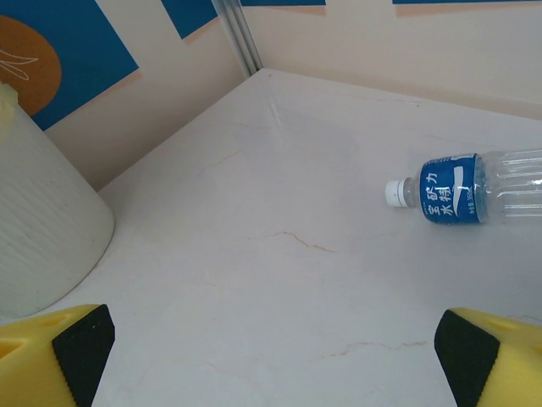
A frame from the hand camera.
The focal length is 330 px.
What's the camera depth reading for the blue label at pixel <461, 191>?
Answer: 29.5 cm
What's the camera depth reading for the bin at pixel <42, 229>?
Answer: 42.9 cm
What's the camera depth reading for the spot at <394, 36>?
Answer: 46.6 cm
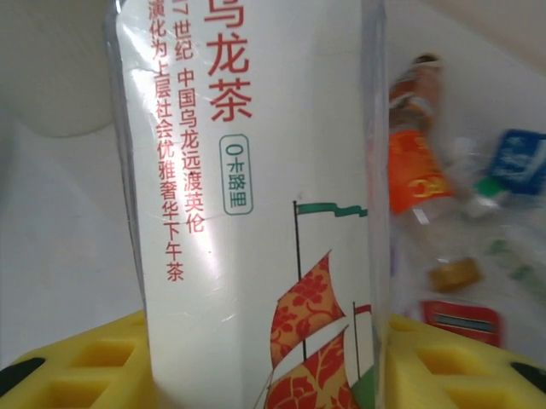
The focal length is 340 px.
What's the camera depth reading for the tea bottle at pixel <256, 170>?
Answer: 5.6 cm
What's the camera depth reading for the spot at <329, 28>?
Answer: 5.6 cm
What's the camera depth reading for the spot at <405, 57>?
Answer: 47.4 cm
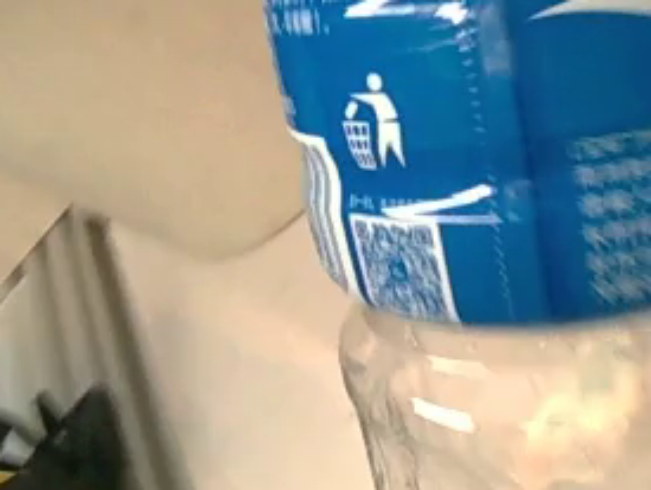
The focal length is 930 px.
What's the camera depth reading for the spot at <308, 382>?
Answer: 46.7 cm
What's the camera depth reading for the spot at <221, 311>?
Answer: 55.1 cm
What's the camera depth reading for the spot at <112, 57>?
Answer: 44.0 cm
